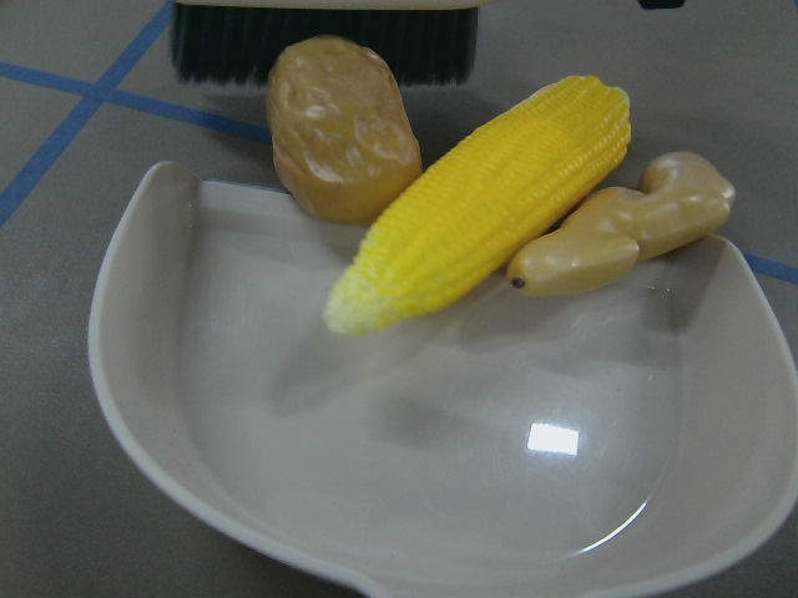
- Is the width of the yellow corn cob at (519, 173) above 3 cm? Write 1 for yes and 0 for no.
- 1
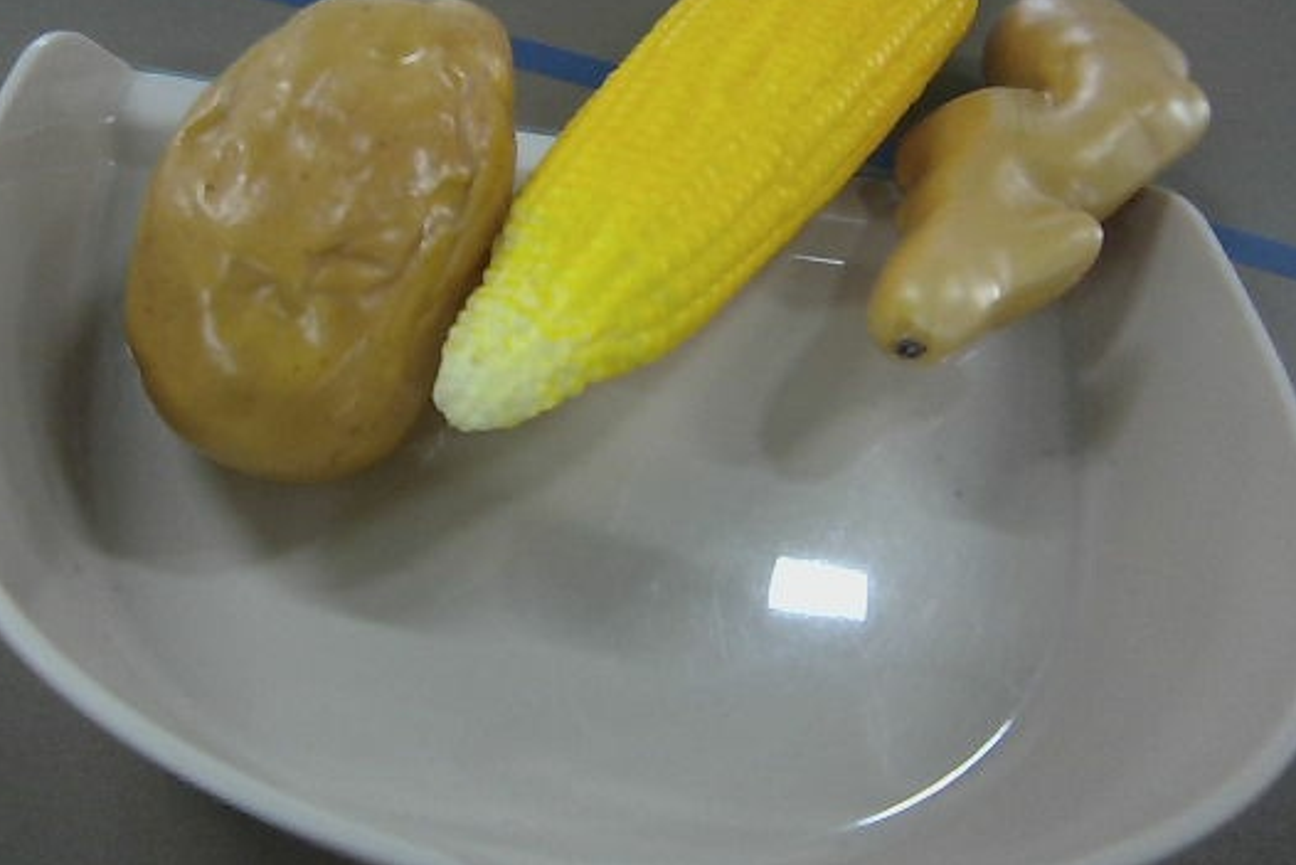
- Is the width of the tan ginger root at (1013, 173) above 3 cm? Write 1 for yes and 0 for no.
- 1
